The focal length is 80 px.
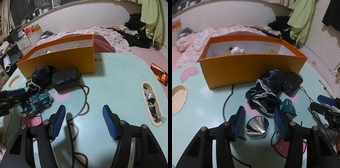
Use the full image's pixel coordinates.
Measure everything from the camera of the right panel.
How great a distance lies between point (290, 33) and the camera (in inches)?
32.76

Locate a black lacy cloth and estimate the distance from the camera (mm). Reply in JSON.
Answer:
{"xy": [266, 95], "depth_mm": 115}

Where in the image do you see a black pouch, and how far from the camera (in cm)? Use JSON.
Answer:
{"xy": [272, 82], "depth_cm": 12.0}

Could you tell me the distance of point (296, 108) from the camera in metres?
0.141

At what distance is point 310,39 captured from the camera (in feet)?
2.359

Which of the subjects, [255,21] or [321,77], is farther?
[255,21]

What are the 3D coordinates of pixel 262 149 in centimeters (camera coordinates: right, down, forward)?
(0.9, 9.4, 8.5)

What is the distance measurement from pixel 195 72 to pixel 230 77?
116 millimetres

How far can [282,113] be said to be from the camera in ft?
0.296

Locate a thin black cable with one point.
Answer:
[306, 92]

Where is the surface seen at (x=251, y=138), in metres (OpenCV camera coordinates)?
(-0.008, 0.079, 0.095)

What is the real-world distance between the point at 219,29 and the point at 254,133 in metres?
1.042

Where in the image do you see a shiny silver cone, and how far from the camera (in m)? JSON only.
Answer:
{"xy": [257, 127], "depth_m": 0.092}

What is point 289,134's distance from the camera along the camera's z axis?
0.200 feet

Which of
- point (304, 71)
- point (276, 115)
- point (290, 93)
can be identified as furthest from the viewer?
point (304, 71)

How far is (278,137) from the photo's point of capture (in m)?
0.100

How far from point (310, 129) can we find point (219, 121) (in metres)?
0.123

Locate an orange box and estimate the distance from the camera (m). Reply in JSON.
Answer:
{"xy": [251, 68], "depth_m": 0.135}

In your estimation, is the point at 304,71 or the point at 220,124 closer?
the point at 220,124

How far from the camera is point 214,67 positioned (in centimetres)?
10.6

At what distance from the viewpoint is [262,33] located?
0.882m

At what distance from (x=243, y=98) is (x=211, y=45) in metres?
0.166
